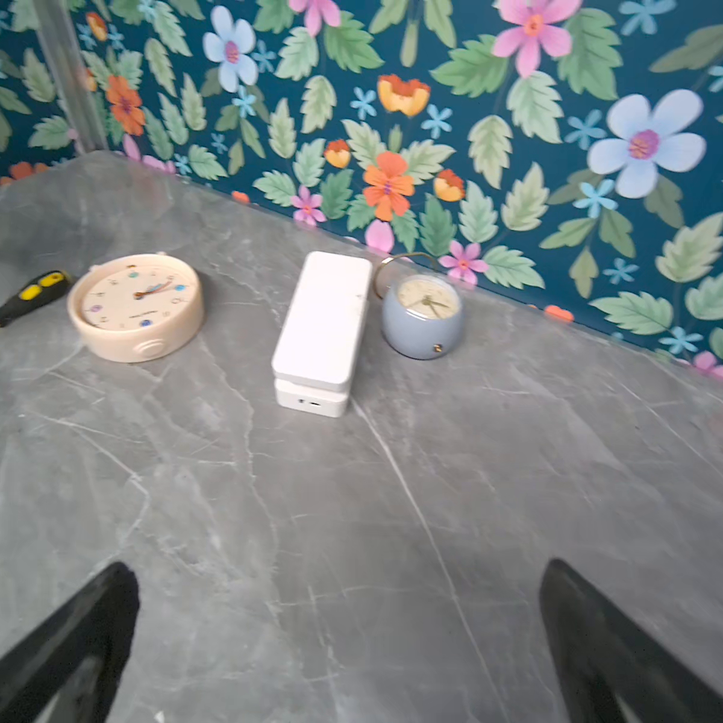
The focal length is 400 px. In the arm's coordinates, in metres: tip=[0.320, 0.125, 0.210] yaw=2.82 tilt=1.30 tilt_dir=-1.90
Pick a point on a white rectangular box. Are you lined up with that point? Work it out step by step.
White rectangular box: at (317, 347)
Where the gripper would land if it went straight down: below the image
Error right in the image ≈ -0.003 m
Error up in the image ≈ 0.224 m
Image right, in the arm's axes = (cos(yaw), sin(yaw)) = (cos(2.82), sin(2.82)) = (-0.949, 0.316)
Image up, in the arm's axes = (-sin(yaw), cos(yaw)) = (-0.316, -0.949)
Move = error right × image right + error up × image up = -0.003 × (-0.949, 0.316) + 0.224 × (-0.316, -0.949) = (-0.068, -0.214) m
Target = tip + move = (0.320, 0.125) + (-0.068, -0.214) = (0.252, -0.089) m
Length of the move = √((-0.068)² + (-0.214)²) = 0.225 m
Lined up (within 0.02 m)? 0.225 ≥ 0.02, so no
